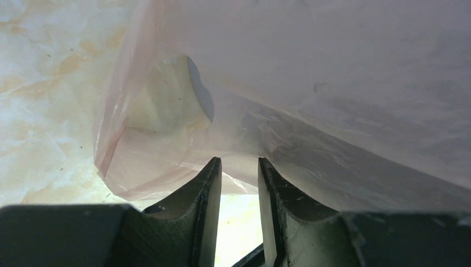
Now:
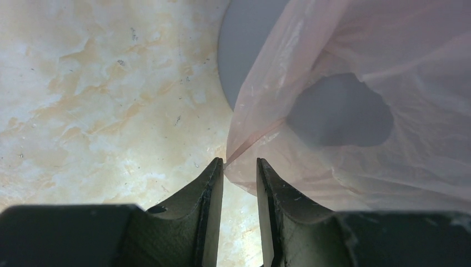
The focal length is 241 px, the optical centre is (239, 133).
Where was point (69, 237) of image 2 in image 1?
on the gripper
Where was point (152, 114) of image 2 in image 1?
[100, 74]
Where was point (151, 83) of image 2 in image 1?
[97, 27]
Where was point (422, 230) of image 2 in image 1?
on the gripper
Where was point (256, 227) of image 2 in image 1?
[234, 219]
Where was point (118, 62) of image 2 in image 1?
out of view
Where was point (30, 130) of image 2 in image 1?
out of view
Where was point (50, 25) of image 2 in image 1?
out of view
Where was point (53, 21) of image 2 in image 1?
out of view
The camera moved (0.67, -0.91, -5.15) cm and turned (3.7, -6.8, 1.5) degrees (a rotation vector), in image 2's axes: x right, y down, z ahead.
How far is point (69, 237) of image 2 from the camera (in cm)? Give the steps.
Same point in image 1: it moves with the camera, so can't triangulate
Estimated depth ≈ 3.1 cm
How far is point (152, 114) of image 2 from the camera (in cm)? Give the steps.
Same point in image 1: (100, 74)
Lens distortion: small
Without the rotation = (100, 74) rotated by (-3.7, 6.8, -1.5) degrees = (136, 96)
Shift in y = 96 − 114 = -18 px
Pixels from centre = 96 − 133 = -37 px
Depth = (focal length × move down − pixels from centre × move ahead) ÷ shift = (241 × (-0.91) − (-37) × (-5.15)) ÷ (-18) = (-219.31 − 190.55) ÷ (-18) = -409.86 ÷ (-18) = 22.8 cm
